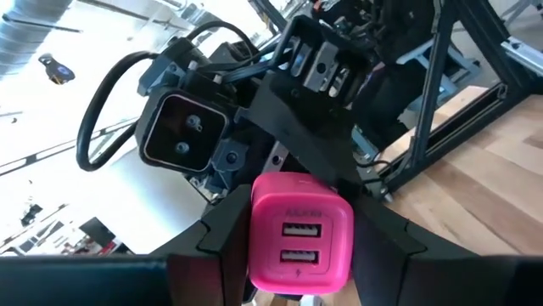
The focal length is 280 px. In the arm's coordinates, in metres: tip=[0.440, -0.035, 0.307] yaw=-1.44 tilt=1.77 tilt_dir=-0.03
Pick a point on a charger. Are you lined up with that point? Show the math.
Charger: at (301, 231)
Spot straight below the gripper: (298, 203)
Gap right in the picture ≈ -0.002 m
Gap up in the picture ≈ -0.028 m
Picture right, in the arm's axes = (cos(yaw), sin(yaw)) = (cos(-1.44), sin(-1.44)) = (0.130, -0.991)
Picture up, in the arm's axes = (-sin(yaw), cos(yaw)) = (0.991, 0.130)
Move = gap right × picture right + gap up × picture up = -0.002 × (0.130, -0.991) + (-0.028) × (0.991, 0.130) = (-0.028, -0.002) m
New position = tip + move = (0.440, -0.035) + (-0.028, -0.002) = (0.412, -0.037) m
Distance to move = √((-0.028)² + (-0.002)²) = 0.028 m
Lined up (within 0.02 m)? 0.028 ≥ 0.02, so no
